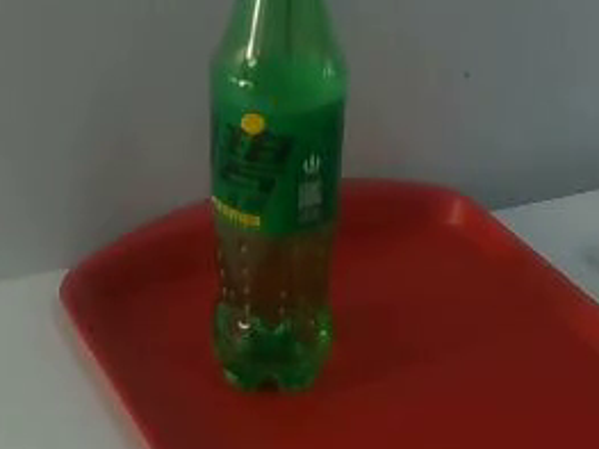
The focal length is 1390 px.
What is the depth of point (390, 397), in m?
0.682
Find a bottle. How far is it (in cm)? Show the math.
Location: (276, 80)
Opposite edges: (212, 134), (340, 134)
Apparent size = 340 - 212 = 128 px
Real size ~ 5.5 cm
Depth = focal length * real size / apparent size = 1390 * 5.5 / 128 = 59.7 cm
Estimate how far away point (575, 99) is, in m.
0.824
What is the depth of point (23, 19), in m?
0.676
